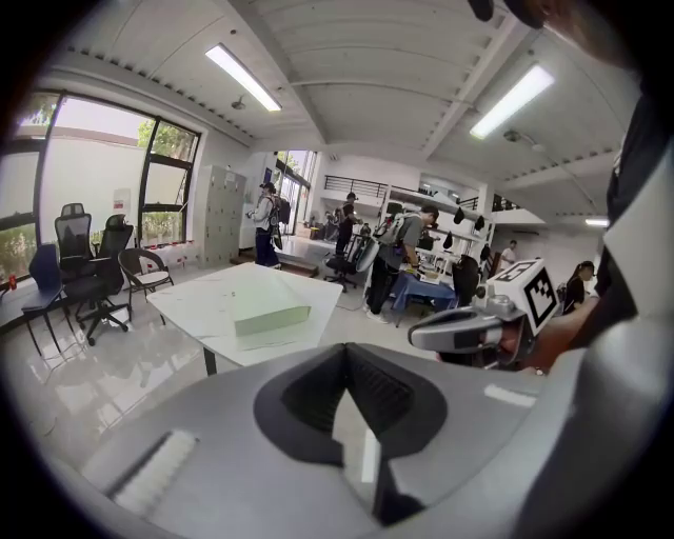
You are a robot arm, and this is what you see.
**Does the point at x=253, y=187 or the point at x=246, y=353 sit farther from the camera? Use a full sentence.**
Seen from the camera, of the point at x=253, y=187 and the point at x=246, y=353 the further one is the point at x=253, y=187.

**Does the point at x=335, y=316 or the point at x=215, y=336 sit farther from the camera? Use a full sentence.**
Seen from the camera, of the point at x=335, y=316 and the point at x=215, y=336 the further one is the point at x=335, y=316.

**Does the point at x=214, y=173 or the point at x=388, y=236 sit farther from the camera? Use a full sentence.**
Seen from the camera, of the point at x=214, y=173 and the point at x=388, y=236 the further one is the point at x=214, y=173.

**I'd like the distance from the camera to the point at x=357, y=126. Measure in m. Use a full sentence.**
As far as I can tell, the point at x=357, y=126 is 2.19m from the camera.

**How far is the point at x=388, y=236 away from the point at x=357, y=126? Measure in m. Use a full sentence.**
Measured in 3D, the distance from the point at x=388, y=236 to the point at x=357, y=126 is 2.11m.

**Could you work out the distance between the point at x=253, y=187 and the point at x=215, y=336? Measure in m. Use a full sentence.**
From the point at x=253, y=187 to the point at x=215, y=336 it is 4.38m.

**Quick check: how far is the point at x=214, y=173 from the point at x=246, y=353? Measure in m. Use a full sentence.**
The point at x=214, y=173 and the point at x=246, y=353 sit about 3.15m from each other.

